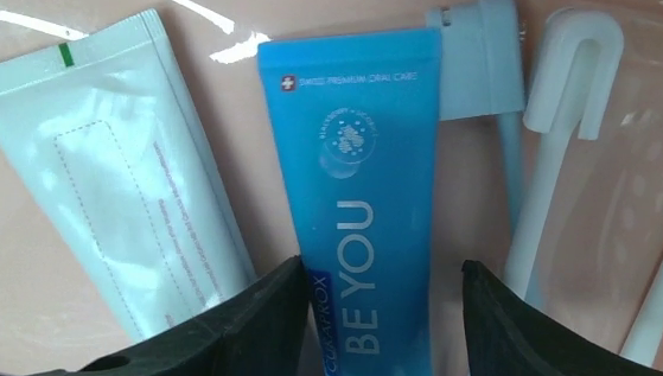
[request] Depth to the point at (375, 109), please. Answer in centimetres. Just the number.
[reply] 10.6
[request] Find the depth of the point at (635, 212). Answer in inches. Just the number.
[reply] 5.5
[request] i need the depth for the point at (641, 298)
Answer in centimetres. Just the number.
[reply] 14.8
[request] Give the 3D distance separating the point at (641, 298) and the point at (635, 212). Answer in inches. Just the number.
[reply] 1.2
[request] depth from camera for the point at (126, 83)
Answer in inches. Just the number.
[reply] 5.1
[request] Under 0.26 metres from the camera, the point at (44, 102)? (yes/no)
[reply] yes
